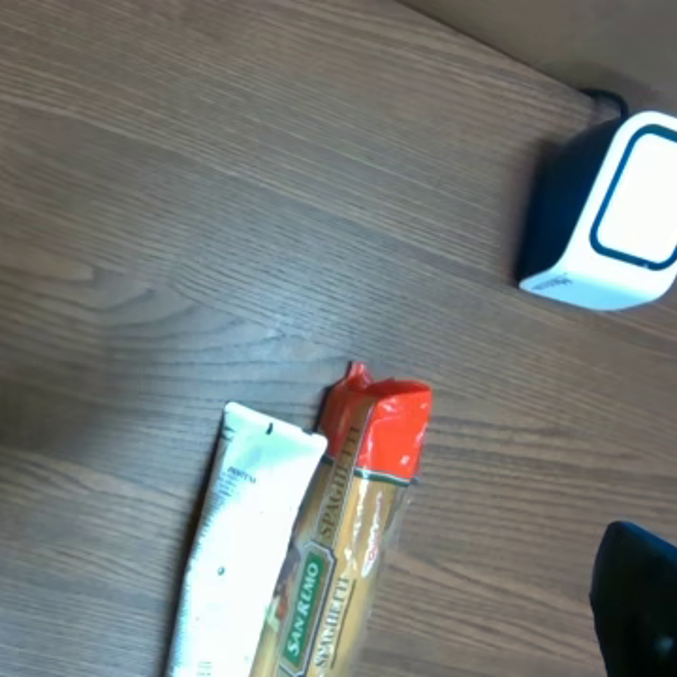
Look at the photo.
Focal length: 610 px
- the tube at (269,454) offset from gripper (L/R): Right by 4 millimetres.
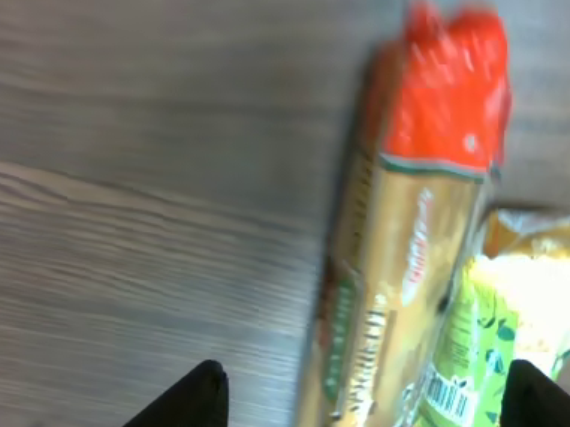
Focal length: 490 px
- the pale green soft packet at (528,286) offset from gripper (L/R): Right by 83 millimetres.
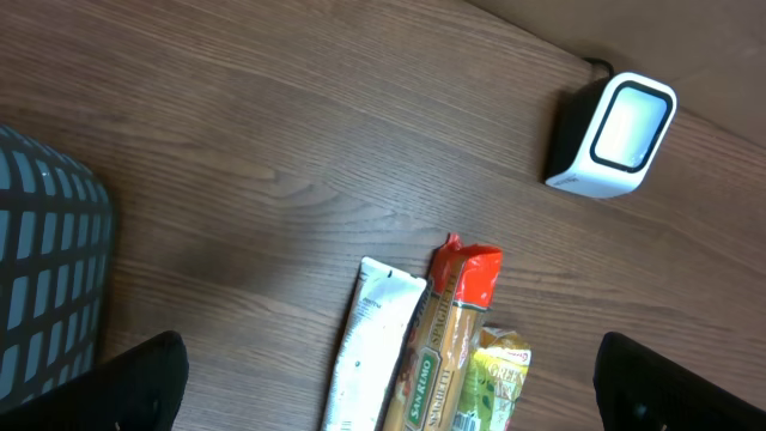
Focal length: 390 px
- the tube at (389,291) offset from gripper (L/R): Right by 4 millimetres.
